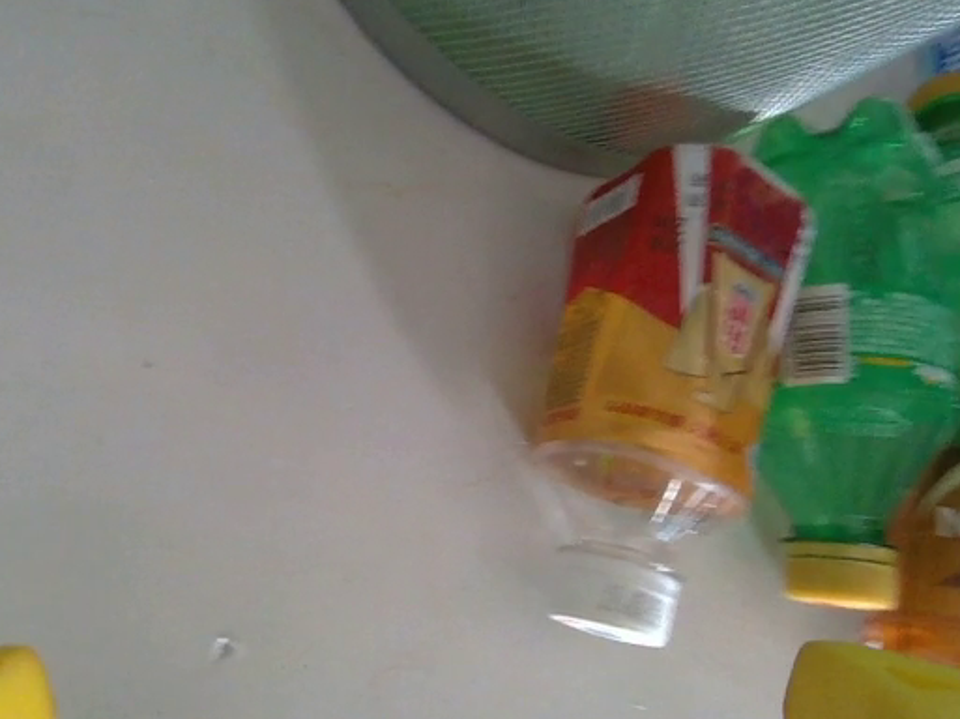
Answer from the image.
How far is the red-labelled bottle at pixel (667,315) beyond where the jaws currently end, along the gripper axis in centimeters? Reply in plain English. 10.7 centimeters more.
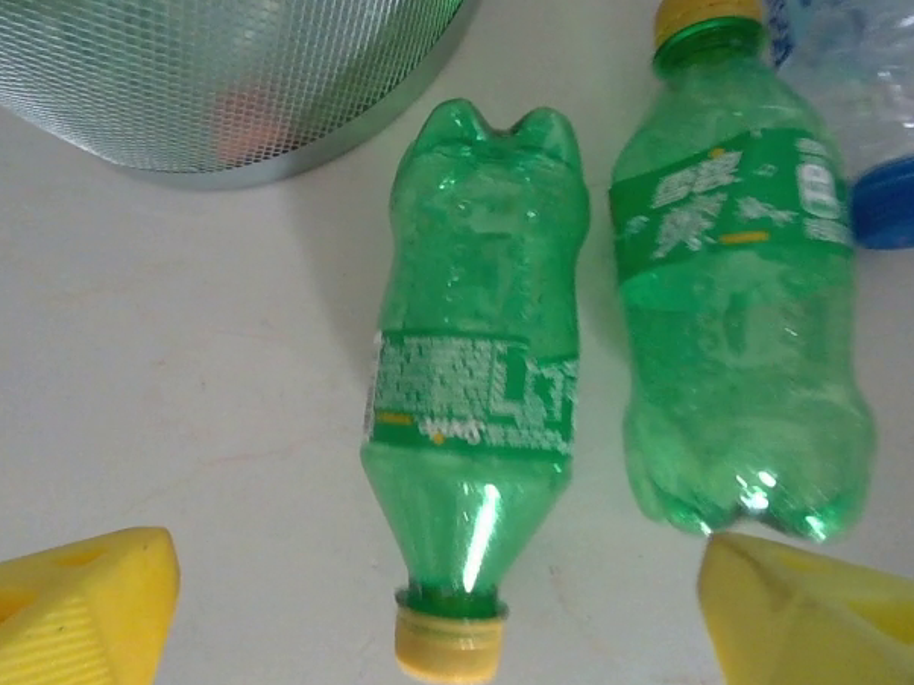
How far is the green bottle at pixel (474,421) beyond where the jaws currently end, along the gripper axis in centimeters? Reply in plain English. 5.5 centimeters more.
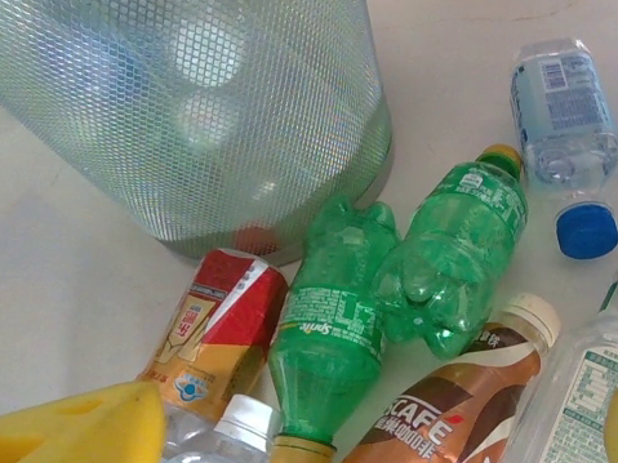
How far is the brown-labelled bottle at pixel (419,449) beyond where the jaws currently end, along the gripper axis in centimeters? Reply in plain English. 7.9 centimeters more.
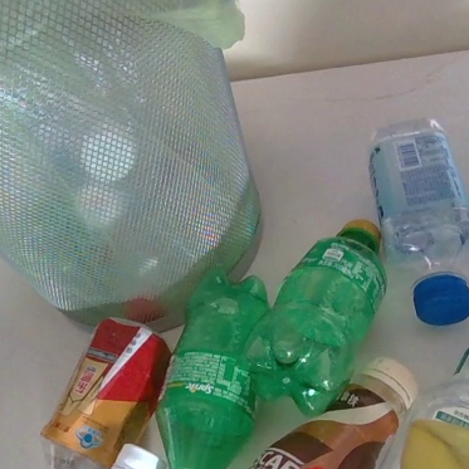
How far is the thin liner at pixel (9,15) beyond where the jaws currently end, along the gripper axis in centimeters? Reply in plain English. 15.7 centimeters more.
